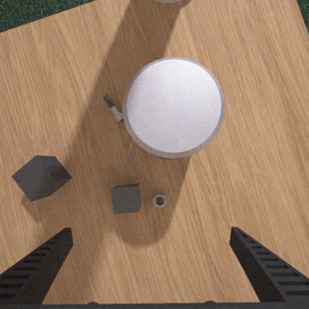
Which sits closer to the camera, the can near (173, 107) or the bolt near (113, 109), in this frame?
the can
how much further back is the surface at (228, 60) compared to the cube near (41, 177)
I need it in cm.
approximately 3 cm
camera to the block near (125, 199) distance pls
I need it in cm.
approximately 21 cm
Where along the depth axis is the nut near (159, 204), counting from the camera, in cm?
approximately 23 cm
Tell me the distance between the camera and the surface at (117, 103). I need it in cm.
approximately 24 cm
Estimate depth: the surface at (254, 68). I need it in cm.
approximately 24 cm
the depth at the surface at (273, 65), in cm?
approximately 24 cm
